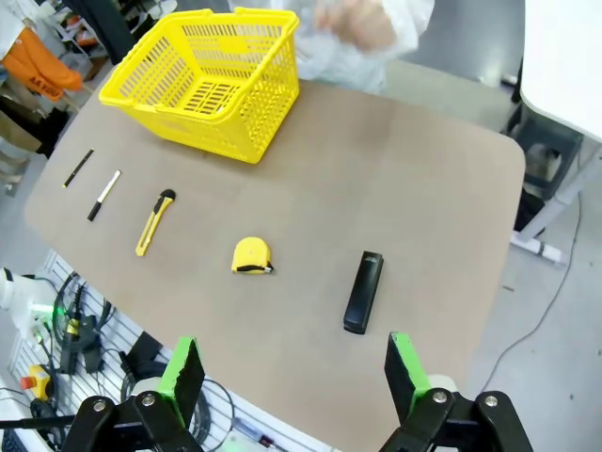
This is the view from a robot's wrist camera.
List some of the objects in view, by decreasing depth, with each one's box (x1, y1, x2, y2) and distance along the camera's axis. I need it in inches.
gray plastic stool: [502, 103, 583, 201]; 42.2 in
yellow plastic basket: [100, 8, 299, 163]; 28.6 in
yellow utility knife: [135, 189, 176, 256]; 25.3 in
yellow tape measure: [231, 237, 274, 274]; 21.4 in

